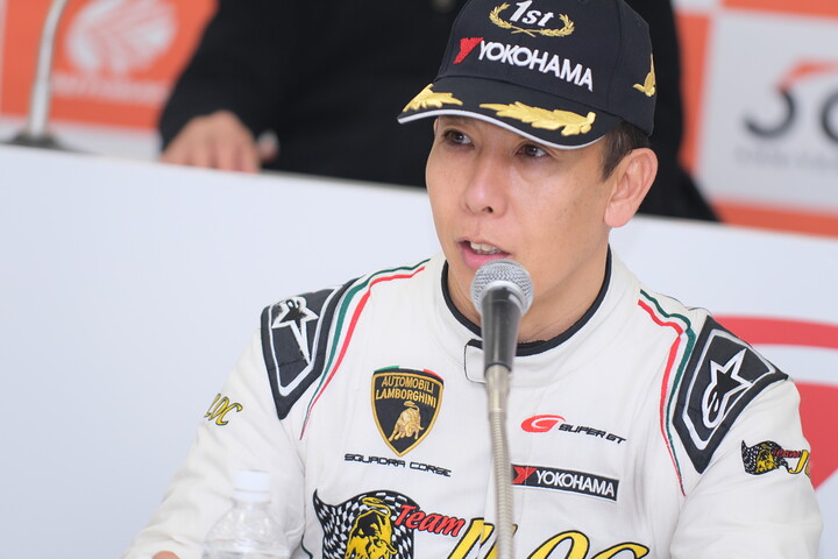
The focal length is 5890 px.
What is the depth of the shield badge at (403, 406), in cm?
490.0
